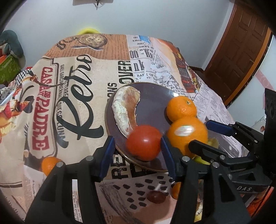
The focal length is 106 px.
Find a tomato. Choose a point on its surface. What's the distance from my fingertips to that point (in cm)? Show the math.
Where the fingertips would meet: at (138, 138), depth ≈ 13.1 cm
Tomato: at (144, 142), depth ≈ 11.3 cm
Ahead = object depth - fingertip depth = 11.3 - 13.1 = -1.8 cm
Right of the fingertips ≈ 0.7 cm
Down from the fingertips ≈ 0.0 cm
Straight-line distance = sqrt(ahead^2 + right^2 + down^2) = sqrt((-1.8)^2 + 0.7^2 + 0.0^2) = 1.9 cm
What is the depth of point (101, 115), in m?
0.184
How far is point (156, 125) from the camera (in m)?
0.197
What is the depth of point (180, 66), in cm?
36.6
